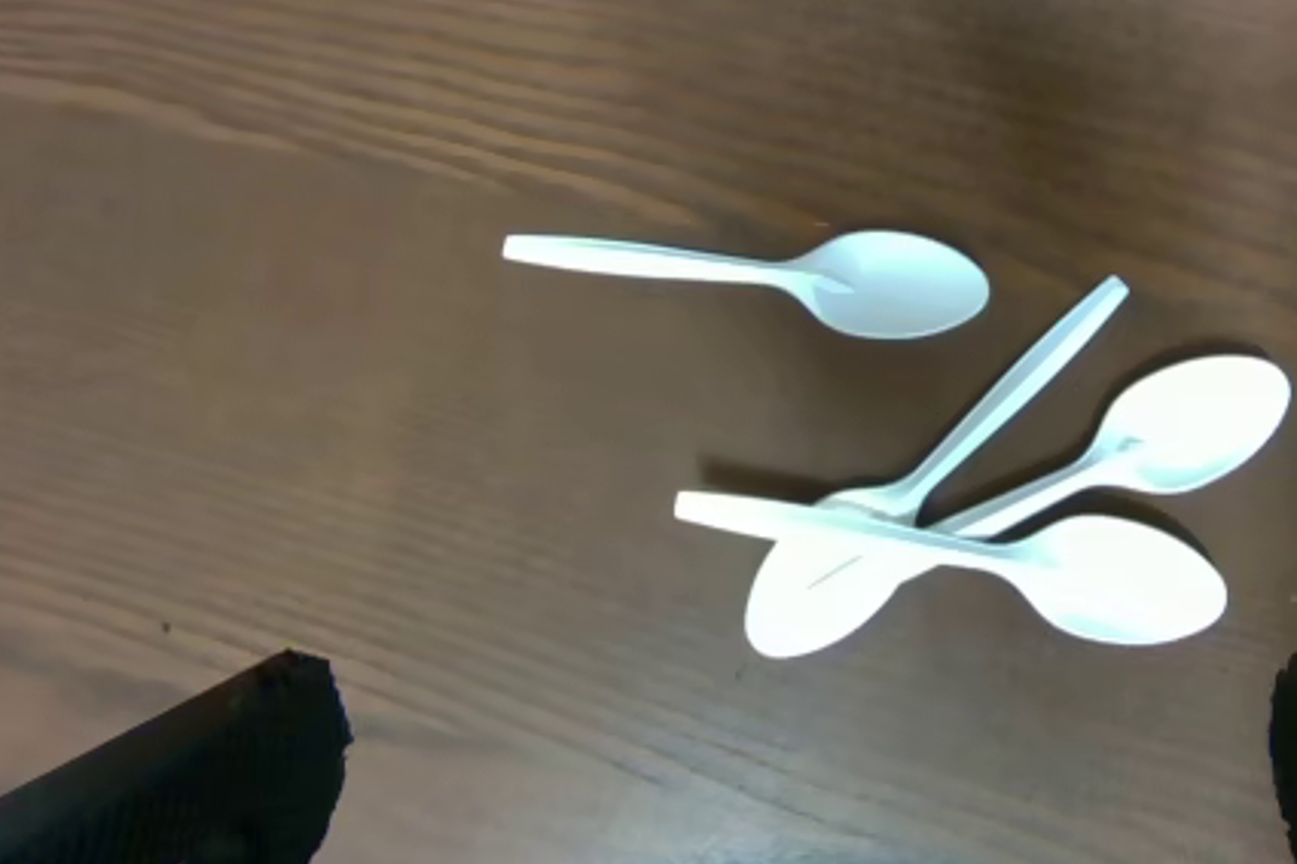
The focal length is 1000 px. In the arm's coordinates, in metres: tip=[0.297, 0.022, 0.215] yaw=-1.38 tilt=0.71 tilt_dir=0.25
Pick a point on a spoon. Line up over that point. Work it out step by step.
Spoon: at (886, 282)
Where the gripper would land: (826, 647)
Offset right in the picture ≈ 0.020 m
Offset up in the picture ≈ 0.117 m
Picture right, in the arm's axes = (cos(yaw), sin(yaw)) = (cos(-1.38), sin(-1.38)) = (0.190, -0.982)
Picture up, in the arm's axes = (-sin(yaw), cos(yaw)) = (0.982, 0.190)
Move = offset right × picture right + offset up × picture up = 0.020 × (0.190, -0.982) + 0.117 × (0.982, 0.190) = (0.119, 0.003) m
Goal = tip + move = (0.297, 0.022) + (0.119, 0.003) = (0.416, 0.025) m
Length of the move = √(0.119² + 0.003²) = 0.119 m
Lined up before moving (within 0.02 m)? 0.119 ≥ 0.02, so no
